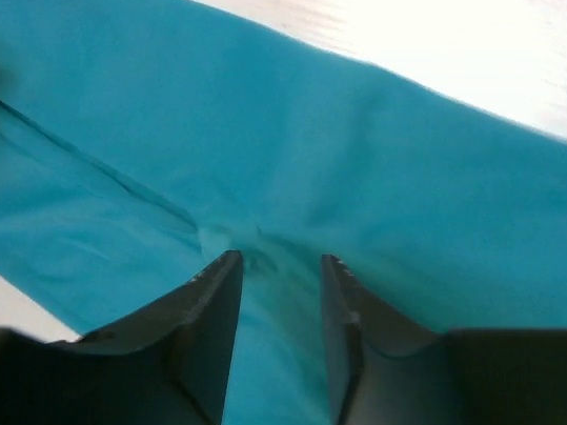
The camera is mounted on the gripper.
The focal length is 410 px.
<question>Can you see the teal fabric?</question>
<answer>Yes.</answer>
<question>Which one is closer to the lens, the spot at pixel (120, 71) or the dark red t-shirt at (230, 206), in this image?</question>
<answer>Not in view.</answer>
